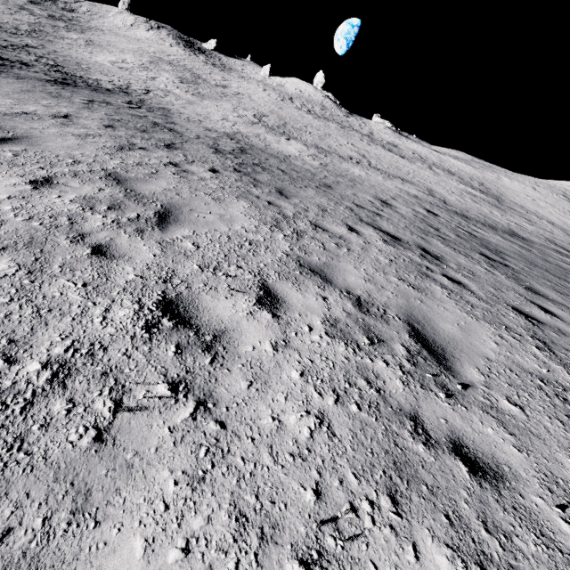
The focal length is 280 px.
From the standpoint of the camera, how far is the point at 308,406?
7.32 ft

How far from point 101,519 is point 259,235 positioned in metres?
3.96

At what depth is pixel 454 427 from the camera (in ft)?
7.94

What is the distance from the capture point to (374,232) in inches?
276

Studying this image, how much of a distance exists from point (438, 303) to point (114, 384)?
4.33m

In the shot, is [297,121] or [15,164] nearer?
[15,164]

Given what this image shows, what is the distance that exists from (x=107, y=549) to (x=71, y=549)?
6.0 inches

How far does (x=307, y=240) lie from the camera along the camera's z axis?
5207 mm

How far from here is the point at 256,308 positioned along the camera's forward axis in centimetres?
312

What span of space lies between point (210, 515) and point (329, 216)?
6547 millimetres

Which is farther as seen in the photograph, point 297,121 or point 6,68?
point 297,121

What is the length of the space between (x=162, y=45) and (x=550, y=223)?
65980 millimetres

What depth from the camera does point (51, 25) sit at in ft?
119

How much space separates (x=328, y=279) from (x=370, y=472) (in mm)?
2576

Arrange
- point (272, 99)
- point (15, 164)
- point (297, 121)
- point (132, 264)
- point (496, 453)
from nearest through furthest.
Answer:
point (496, 453), point (132, 264), point (15, 164), point (297, 121), point (272, 99)

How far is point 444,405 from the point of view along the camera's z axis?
2.61 m

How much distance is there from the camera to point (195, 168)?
294 inches

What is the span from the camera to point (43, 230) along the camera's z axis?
3369mm

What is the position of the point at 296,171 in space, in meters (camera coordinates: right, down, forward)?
(0.47, -4.84, 12.14)

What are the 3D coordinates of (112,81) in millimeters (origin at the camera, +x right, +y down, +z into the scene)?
(-12840, -15163, 21234)

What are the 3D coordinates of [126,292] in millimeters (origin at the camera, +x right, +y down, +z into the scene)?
(-1581, 75, 2834)

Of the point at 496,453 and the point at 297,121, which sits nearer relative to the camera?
the point at 496,453

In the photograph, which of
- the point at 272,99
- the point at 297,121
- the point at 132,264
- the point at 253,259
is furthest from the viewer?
the point at 272,99
